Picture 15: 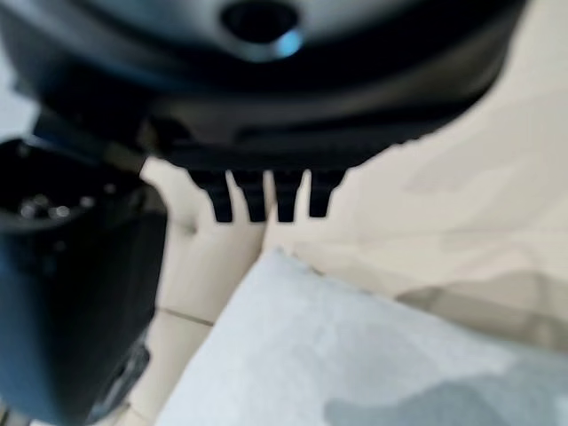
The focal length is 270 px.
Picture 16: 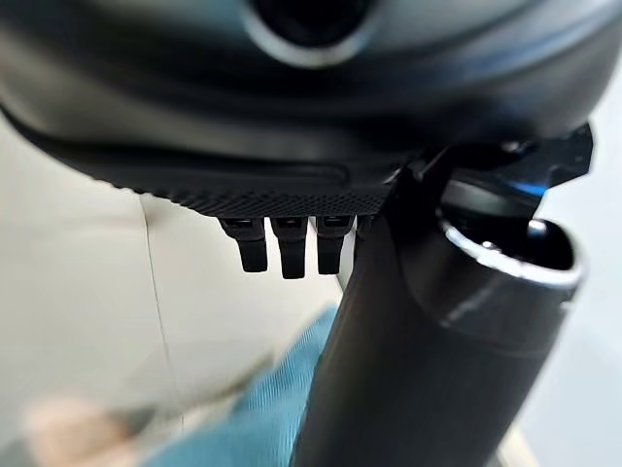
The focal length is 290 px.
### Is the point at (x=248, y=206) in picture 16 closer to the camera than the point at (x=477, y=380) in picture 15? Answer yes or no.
yes

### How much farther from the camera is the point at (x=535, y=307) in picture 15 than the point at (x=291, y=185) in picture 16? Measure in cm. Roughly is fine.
16

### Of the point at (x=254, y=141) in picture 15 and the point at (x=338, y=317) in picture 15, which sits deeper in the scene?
point at (x=338, y=317) in picture 15

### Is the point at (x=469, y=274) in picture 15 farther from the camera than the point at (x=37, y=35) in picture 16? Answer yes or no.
yes

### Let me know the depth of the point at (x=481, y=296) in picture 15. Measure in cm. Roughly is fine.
26

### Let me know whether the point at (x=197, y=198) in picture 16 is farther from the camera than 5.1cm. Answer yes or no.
yes

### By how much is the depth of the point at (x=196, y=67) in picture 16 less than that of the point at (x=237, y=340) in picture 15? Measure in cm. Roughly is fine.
25

